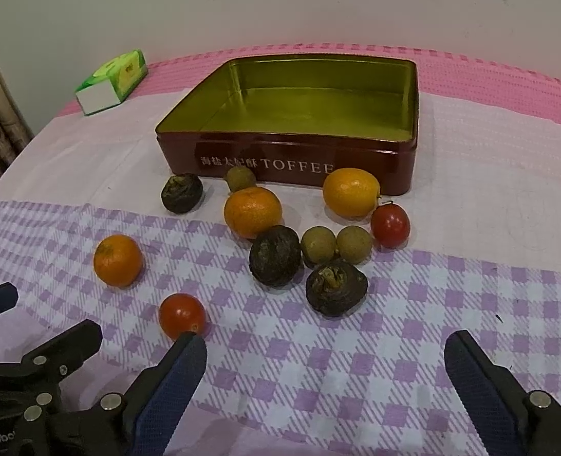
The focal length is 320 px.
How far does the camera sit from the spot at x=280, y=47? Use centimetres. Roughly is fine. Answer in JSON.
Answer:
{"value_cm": 50}
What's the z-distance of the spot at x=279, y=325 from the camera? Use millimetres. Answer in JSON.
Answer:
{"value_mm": 190}
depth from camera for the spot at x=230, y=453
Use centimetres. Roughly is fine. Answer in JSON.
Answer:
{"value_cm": 14}
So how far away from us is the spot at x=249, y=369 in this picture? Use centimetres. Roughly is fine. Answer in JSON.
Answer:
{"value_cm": 18}
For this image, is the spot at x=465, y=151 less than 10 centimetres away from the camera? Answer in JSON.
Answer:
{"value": false}
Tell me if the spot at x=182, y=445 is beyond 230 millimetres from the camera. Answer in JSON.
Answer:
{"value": false}
